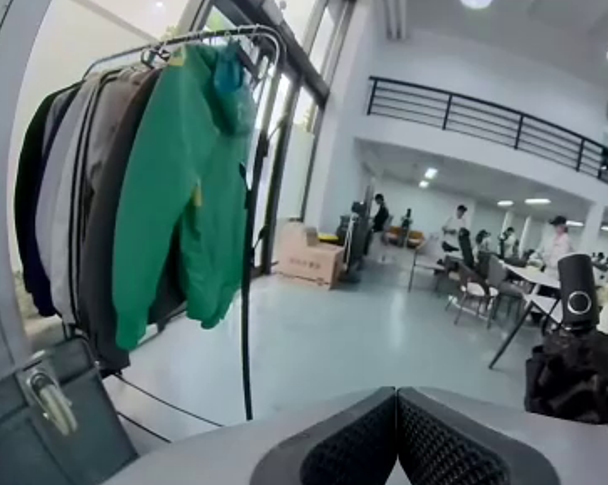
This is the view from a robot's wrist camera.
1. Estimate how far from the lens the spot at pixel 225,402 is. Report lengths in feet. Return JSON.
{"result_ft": 4.3}
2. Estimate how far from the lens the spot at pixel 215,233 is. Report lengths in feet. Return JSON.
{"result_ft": 2.4}
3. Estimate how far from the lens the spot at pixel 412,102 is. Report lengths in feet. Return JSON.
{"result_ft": 14.3}
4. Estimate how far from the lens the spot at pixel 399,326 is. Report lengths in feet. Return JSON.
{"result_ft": 7.5}
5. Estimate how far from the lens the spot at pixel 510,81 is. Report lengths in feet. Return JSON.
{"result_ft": 11.3}
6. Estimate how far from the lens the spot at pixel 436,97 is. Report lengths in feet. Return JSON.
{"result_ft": 13.7}
